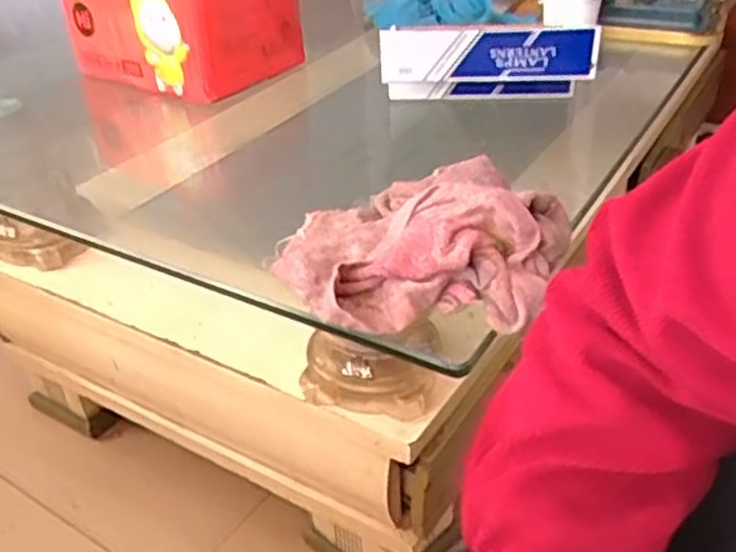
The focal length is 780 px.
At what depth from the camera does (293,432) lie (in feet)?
2.469

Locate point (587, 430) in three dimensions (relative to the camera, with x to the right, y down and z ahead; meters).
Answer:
(0.101, 0.071, 0.359)

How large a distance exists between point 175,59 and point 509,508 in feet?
2.089

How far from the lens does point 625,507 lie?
35.5 cm

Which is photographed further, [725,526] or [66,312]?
[66,312]

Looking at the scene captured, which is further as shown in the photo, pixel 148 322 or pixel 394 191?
pixel 148 322

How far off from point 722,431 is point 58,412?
930 mm

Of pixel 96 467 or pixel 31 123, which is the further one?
pixel 96 467

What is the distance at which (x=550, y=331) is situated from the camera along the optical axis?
0.405 meters

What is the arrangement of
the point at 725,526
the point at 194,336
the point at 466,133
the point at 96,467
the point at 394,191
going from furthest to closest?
the point at 466,133, the point at 96,467, the point at 194,336, the point at 394,191, the point at 725,526

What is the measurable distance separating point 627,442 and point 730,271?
4.04 inches

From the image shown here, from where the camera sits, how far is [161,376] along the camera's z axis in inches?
32.72

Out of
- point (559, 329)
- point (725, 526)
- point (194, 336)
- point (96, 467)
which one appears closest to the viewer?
point (559, 329)

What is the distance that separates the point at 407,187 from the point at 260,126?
886mm

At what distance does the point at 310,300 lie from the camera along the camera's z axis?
1.737 feet

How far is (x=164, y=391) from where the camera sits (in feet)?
2.782

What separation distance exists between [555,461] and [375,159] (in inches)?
32.51

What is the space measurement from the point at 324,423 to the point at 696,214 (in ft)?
1.521

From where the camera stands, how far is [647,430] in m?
0.359

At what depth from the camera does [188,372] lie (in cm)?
79.6

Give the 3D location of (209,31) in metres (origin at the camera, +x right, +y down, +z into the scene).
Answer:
(-0.166, -0.256, 0.818)

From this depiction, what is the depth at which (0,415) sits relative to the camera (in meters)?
1.119

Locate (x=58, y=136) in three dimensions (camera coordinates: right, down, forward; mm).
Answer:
(-361, -163, 910)
